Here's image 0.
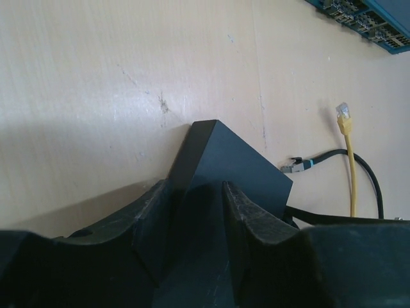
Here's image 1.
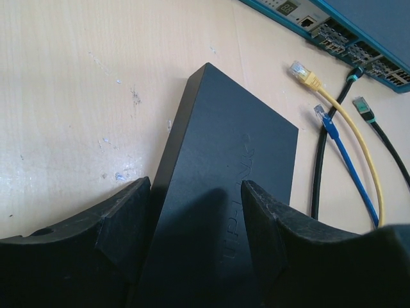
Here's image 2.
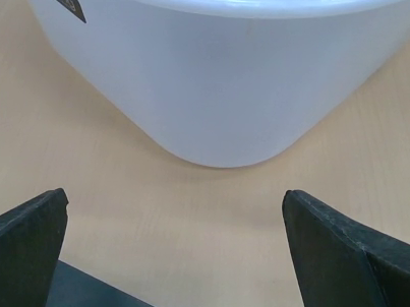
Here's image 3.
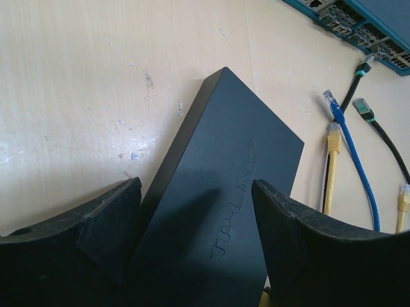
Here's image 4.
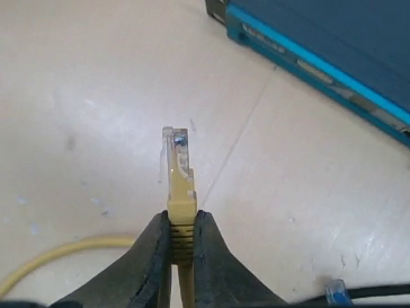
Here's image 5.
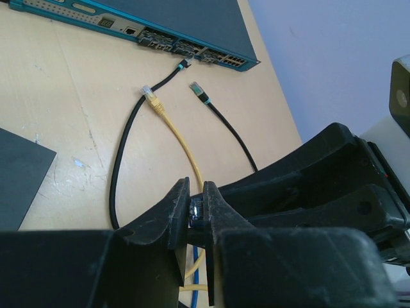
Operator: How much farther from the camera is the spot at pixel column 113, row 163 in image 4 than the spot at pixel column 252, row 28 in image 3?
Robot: 6.9 cm
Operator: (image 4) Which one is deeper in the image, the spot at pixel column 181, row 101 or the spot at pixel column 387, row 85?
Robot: the spot at pixel column 181, row 101
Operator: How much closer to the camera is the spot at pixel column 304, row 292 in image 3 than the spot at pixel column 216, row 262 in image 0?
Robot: 8.2 cm
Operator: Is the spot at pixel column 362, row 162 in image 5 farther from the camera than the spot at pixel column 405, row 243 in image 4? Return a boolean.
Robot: false
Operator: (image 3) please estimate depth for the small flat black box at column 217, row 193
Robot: 15.3 cm
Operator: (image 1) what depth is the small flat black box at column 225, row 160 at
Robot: 15.5 cm
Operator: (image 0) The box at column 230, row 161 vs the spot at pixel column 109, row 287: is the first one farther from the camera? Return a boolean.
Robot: true
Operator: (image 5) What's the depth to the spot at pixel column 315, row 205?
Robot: 16.5 cm
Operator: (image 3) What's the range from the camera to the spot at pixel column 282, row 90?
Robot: 24.3 cm
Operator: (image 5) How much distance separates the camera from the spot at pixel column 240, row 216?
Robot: 9.0 cm
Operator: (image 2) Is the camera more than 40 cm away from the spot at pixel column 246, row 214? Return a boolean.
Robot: false
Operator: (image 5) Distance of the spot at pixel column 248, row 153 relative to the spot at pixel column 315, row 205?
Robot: 33.2 cm
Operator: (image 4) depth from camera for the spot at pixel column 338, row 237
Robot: 27.8 cm
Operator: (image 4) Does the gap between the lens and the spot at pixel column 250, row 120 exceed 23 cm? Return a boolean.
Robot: true
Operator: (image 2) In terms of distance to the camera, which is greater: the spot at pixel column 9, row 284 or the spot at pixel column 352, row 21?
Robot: the spot at pixel column 352, row 21
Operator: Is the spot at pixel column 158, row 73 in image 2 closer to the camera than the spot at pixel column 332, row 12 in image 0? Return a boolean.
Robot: true
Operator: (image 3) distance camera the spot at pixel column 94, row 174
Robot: 13.8 cm
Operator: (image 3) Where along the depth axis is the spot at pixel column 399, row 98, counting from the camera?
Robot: 43.3 cm
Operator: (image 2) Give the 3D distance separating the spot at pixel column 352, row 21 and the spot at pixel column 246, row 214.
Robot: 12.9 cm
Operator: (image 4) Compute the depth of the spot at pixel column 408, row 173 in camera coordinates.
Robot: 27.9 cm
